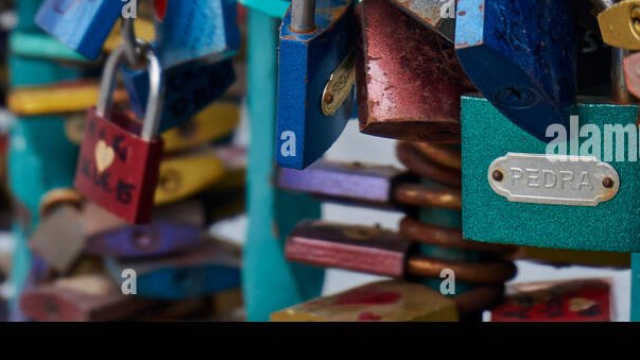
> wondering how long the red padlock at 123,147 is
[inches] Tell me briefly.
Roughly 2.3 inches at its longest.
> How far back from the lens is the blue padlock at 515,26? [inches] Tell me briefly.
Estimated at 20.3 inches.
